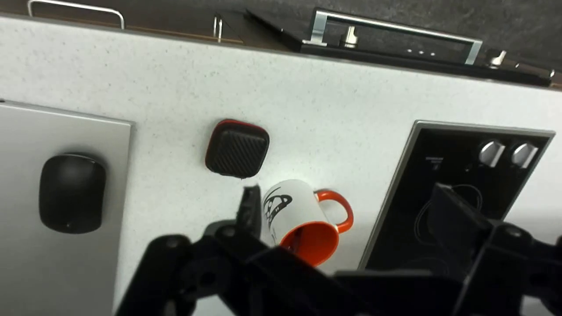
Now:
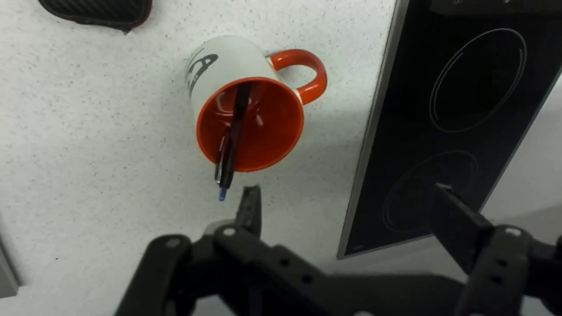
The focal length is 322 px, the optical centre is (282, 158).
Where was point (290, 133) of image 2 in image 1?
[327, 248]
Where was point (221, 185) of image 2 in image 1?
hidden
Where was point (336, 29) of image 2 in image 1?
[359, 179]
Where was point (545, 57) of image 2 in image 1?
[495, 202]
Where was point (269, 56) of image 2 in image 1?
[316, 192]
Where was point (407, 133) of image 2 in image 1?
[398, 243]
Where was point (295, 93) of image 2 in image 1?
[335, 228]
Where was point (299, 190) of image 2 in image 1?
hidden
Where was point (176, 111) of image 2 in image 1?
hidden
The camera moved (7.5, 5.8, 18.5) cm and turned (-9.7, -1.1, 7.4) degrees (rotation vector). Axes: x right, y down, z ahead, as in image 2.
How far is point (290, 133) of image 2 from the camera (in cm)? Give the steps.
Same point in image 1: (327, 248)
Lens distortion: small
Without the rotation = (327, 248) rotated by (9.7, 1.1, -7.4) degrees = (339, 185)
Disparity in y = 185 − 133 = 52 px
Pixels from centre = 185 − 158 = 27 px
Depth = (focal length × move down − pixels from centre × move ahead) ÷ disparity = (322 × 5.8 − 27 × 18.5) ÷ 52 = (1867.6 − 499.5) ÷ 52 = 1368.1 ÷ 52 = 26.3 cm
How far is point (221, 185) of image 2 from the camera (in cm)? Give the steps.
Same point in image 1: hidden, so can't triangulate
Depth ≈ 24.1 cm
